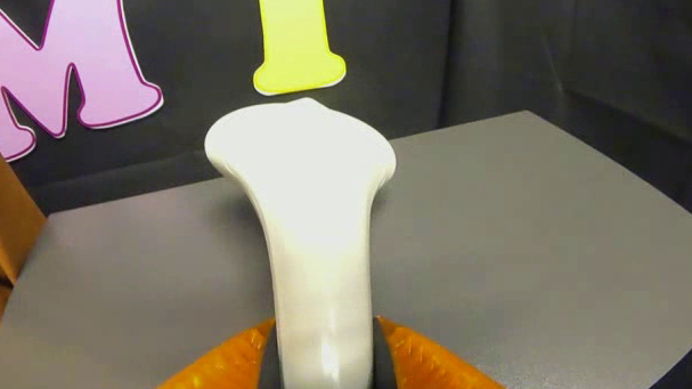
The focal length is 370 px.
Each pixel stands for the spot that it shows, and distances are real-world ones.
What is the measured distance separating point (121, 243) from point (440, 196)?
0.248 meters

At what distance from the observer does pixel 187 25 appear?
0.523 m

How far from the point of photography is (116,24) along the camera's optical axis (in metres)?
0.461

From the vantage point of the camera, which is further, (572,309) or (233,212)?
(233,212)

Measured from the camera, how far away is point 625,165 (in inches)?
22.38

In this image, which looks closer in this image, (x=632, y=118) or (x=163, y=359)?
(x=163, y=359)

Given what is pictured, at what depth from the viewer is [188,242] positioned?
252mm

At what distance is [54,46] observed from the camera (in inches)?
16.69

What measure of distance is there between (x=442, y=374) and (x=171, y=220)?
0.245 metres

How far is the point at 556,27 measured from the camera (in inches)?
23.00

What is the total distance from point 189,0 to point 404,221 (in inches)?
21.46

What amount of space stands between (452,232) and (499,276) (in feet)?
0.162

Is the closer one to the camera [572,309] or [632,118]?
[572,309]

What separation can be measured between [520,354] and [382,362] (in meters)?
0.089

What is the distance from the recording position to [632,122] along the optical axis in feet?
1.722

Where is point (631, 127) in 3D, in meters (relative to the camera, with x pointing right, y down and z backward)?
(0.528, -0.129, -0.531)

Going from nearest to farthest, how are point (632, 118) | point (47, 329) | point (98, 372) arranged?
1. point (98, 372)
2. point (47, 329)
3. point (632, 118)

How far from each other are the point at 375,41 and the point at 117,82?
497mm

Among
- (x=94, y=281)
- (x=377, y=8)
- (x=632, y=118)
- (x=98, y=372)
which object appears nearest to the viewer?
(x=98, y=372)

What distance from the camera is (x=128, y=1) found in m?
0.450

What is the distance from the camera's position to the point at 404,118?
827mm

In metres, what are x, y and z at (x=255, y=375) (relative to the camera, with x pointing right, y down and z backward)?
(-0.027, 0.066, -0.103)

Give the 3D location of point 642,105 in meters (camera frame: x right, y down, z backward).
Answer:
(0.530, -0.166, -0.489)
